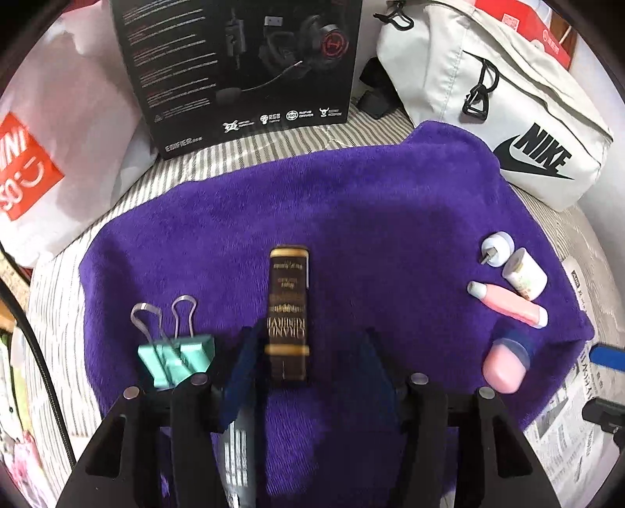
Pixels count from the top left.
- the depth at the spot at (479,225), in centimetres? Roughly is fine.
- Approximately 16 centimetres.
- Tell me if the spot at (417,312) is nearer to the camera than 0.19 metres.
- Yes.
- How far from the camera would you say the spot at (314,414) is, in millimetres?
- Approximately 108 millimetres.
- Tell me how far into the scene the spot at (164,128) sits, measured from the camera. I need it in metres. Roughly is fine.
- Approximately 0.17 metres.
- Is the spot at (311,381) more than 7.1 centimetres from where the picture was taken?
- Yes.
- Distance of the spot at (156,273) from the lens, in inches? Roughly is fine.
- Approximately 5 inches.
